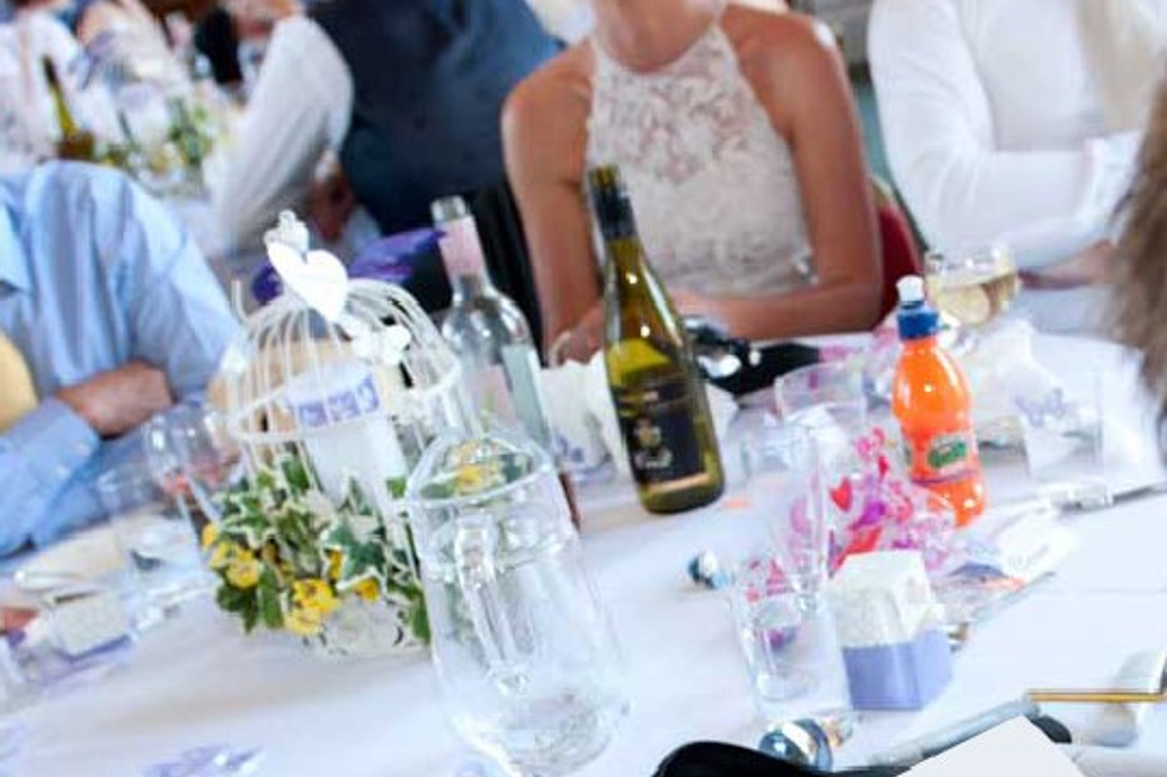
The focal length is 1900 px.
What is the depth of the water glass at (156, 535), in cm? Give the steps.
Edge pixels: (132, 462), (177, 616)
Physical size ~ 18.1 cm
Size in the image = sqrt((177 - 132)**2 + (616 - 462)**2) = 160 px
Depth = focal length * physical size / size in the image = 1900 * 18.1 / 160 = 214.9 cm
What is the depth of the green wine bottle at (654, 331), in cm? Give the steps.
Edge pixels: (610, 166), (685, 512)
Physical size ~ 35.3 cm
Size in the image = sqrt((685 - 610)**2 + (512 - 166)**2) = 354 px
Depth = focal length * physical size / size in the image = 1900 * 35.3 / 354 = 189.5 cm
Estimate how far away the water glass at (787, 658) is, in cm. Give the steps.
Edge pixels: (780, 589), (804, 719)
Physical size ~ 10.0 cm
Size in the image = sqrt((804 - 780)**2 + (719 - 589)**2) = 132 px
Depth = focal length * physical size / size in the image = 1900 * 10.0 / 132 = 143.9 cm
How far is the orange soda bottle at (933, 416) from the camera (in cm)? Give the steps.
Edge pixels: (905, 278), (959, 525)
Physical size ~ 22.4 cm
Size in the image = sqrt((959 - 905)**2 + (525 - 278)**2) = 253 px
Depth = focal length * physical size / size in the image = 1900 * 22.4 / 253 = 168.2 cm
